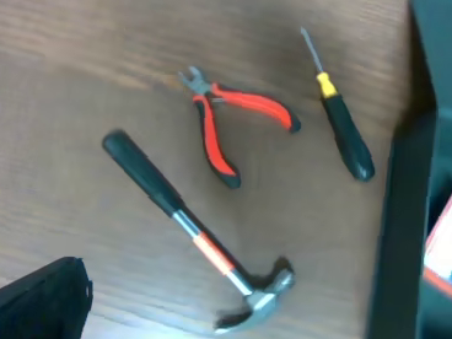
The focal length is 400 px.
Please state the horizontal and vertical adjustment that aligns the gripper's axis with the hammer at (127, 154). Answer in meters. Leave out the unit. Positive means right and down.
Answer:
(-0.121, 0.070)
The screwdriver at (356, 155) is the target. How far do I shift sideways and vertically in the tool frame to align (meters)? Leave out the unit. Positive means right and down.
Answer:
(0.059, 0.081)
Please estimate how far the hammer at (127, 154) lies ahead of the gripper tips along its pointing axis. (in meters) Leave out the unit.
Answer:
0.200
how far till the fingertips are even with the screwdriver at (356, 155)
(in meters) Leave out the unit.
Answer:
0.219
